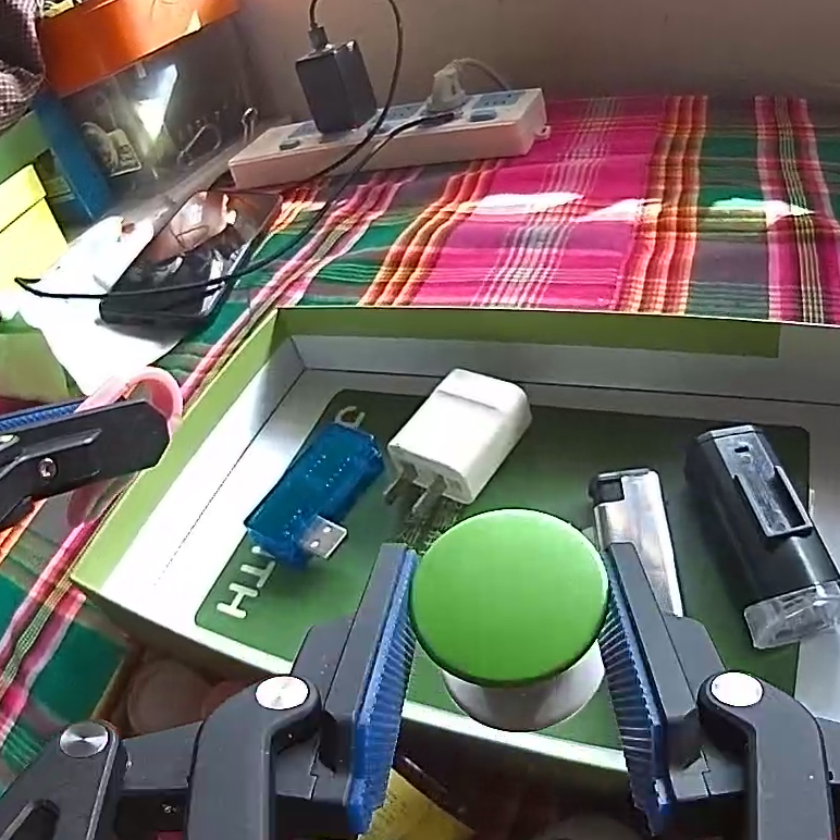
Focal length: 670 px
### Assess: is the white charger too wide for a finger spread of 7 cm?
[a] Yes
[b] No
[b] No

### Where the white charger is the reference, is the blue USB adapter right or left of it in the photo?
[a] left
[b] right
[a] left

